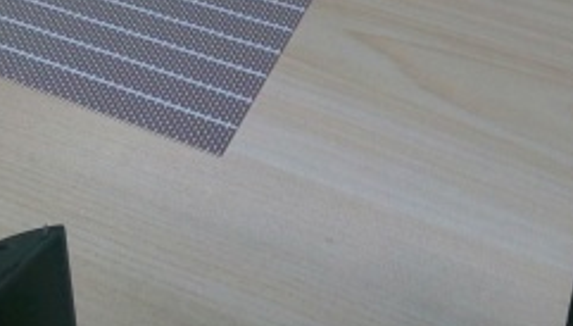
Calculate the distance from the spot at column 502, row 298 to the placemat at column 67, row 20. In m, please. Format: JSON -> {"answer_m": 0.185}
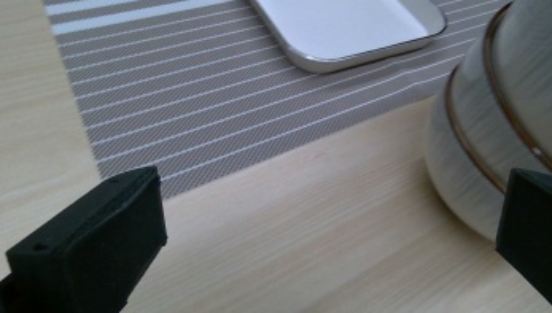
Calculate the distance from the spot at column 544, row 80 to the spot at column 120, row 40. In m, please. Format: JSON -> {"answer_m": 0.254}
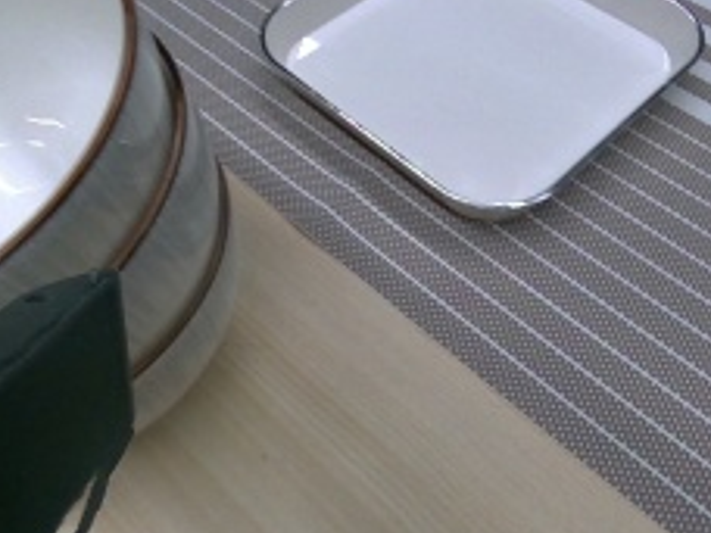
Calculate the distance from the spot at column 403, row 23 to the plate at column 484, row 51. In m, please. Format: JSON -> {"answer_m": 0.042}
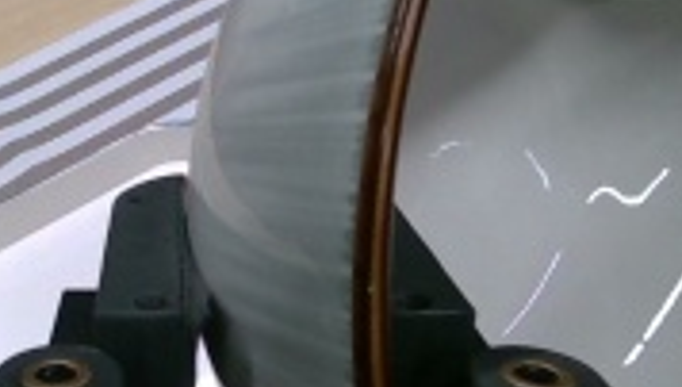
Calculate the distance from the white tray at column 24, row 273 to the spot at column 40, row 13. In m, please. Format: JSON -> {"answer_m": 0.202}
